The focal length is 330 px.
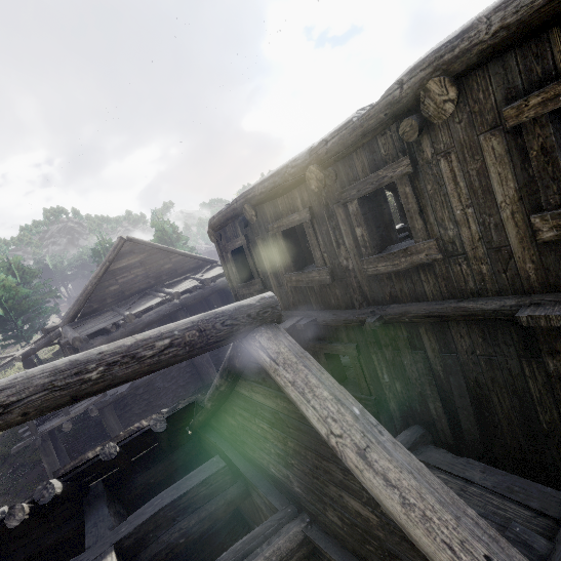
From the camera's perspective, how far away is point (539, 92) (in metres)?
3.17

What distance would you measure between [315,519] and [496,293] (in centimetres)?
356

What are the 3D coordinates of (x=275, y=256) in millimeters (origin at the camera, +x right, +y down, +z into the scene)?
(-134, -519, 7431)

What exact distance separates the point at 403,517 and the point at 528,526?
2341 millimetres

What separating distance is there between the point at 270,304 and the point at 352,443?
5.95 feet

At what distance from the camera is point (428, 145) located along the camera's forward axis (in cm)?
416

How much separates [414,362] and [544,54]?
3997 millimetres

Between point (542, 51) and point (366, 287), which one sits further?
point (366, 287)

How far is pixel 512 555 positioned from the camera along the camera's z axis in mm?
2096

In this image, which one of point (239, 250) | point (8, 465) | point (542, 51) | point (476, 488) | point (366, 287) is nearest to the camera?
point (542, 51)

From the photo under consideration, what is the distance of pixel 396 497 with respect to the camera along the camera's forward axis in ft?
7.96

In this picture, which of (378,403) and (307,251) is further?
(307,251)

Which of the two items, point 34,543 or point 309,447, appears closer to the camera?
point 309,447

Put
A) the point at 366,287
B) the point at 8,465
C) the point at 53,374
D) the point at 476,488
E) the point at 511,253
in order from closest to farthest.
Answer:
the point at 53,374 < the point at 511,253 < the point at 476,488 < the point at 366,287 < the point at 8,465

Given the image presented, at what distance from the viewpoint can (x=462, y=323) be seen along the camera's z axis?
458 centimetres

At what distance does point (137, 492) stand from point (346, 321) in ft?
19.8

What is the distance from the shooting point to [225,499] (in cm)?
551

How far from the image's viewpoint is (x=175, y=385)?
54.1 ft

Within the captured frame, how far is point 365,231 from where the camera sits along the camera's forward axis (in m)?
5.25

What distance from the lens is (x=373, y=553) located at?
3104 millimetres

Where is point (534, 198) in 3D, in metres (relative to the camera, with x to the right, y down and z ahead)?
(2.60, -0.83, 3.56)

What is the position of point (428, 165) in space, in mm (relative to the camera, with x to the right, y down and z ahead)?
(1815, -1413, 4241)

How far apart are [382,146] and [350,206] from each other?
100cm
